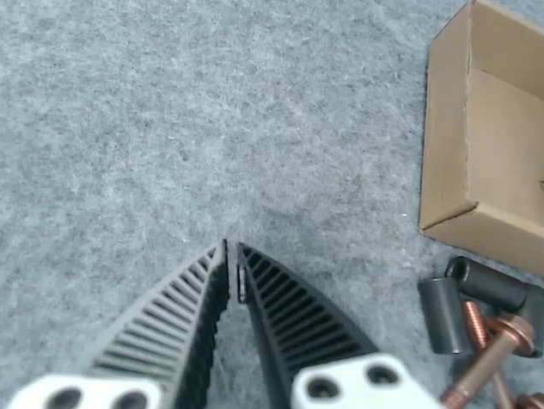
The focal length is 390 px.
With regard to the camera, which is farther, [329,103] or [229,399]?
[329,103]

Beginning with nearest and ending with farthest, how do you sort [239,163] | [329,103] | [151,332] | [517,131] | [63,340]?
[151,332] → [63,340] → [239,163] → [329,103] → [517,131]

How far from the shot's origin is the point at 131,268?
0.526ft

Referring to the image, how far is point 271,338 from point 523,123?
10.47 inches

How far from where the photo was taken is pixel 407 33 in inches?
11.44

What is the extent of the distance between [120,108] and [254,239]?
0.095m

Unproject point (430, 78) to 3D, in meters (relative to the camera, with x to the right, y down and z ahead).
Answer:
(0.105, -0.083, 0.258)

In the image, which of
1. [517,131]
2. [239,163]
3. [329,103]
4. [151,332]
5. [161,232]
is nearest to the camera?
[151,332]

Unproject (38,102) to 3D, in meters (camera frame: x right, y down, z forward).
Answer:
(-0.112, -0.049, 0.187)

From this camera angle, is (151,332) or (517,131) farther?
(517,131)

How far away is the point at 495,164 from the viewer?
245mm

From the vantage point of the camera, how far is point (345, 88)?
0.809 feet

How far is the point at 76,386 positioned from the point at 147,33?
0.207 m

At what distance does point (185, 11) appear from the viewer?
9.57 inches

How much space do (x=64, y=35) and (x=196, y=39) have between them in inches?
2.80

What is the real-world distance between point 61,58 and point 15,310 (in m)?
0.130

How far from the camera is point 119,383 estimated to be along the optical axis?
0.073 metres

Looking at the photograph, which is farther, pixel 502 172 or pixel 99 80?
pixel 502 172

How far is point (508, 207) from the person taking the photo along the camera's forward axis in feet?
0.753

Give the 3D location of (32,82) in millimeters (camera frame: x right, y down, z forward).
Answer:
(-118, -60, 192)

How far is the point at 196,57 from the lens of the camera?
22.7cm

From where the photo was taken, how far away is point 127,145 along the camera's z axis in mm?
187

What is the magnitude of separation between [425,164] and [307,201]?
0.078 m
